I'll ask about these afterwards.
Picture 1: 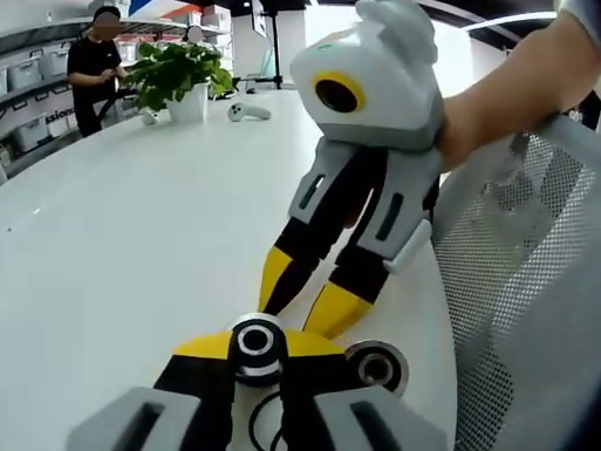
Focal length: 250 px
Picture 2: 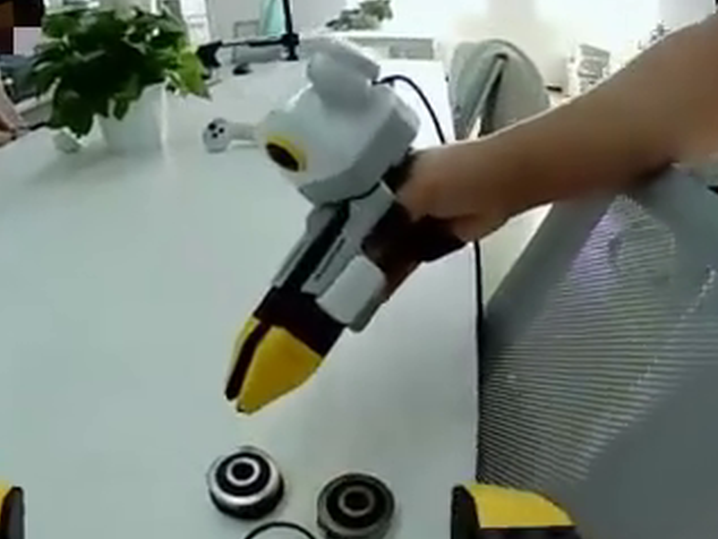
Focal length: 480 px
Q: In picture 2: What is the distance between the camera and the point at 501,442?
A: About 31 cm
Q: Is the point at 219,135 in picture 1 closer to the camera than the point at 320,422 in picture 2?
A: No
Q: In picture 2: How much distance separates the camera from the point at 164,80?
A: About 81 cm
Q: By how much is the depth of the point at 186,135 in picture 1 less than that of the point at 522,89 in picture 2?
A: 31 cm
